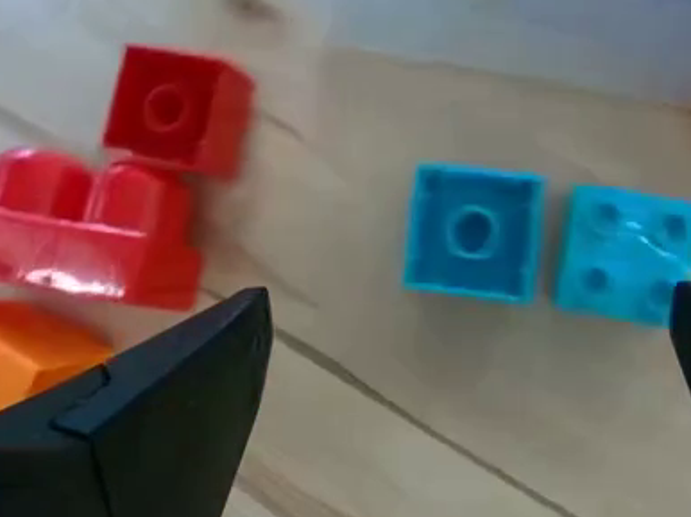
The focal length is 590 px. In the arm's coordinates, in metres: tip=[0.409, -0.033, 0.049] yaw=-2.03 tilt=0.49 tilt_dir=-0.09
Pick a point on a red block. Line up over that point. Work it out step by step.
Red block: at (72, 231)
Going straight down, the gripper lands at: (506, 307)
Error right in the image ≈ -0.110 m
Error up in the image ≈ 0.019 m
Image right, in the arm's axes = (cos(yaw), sin(yaw)) = (cos(-2.03), sin(-2.03)) = (-0.443, -0.896)
Image up, in the arm's axes = (-sin(yaw), cos(yaw)) = (0.896, -0.443)
Move = error right × image right + error up × image up = -0.110 × (-0.443, -0.896) + 0.019 × (0.896, -0.443) = (0.066, 0.090) m
Target = tip + move = (0.409, -0.033) + (0.066, 0.090) = (0.475, 0.057) m
Length of the move = √(0.066² + 0.090²) = 0.112 m
Lined up already (within 0.02 m)? 0.112 ≥ 0.02, so no
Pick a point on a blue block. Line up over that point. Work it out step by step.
Blue block: at (475, 210)
Going straight down, the gripper lands at: (506, 307)
Error right in the image ≈ -0.006 m
Error up in the image ≈ 0.025 m
Image right, in the arm's axes = (cos(yaw), sin(yaw)) = (cos(-2.03), sin(-2.03)) = (-0.443, -0.896)
Image up, in the arm's axes = (-sin(yaw), cos(yaw)) = (0.896, -0.443)
Move = error right × image right + error up × image up = -0.006 × (-0.443, -0.896) + 0.025 × (0.896, -0.443) = (0.025, -0.006) m
Target = tip + move = (0.409, -0.033) + (0.025, -0.006) = (0.434, -0.039) m
Length of the move = √(0.025² + (-0.006)²) = 0.026 m
Lined up already (within 0.02 m)? 0.026 ≥ 0.02, so no
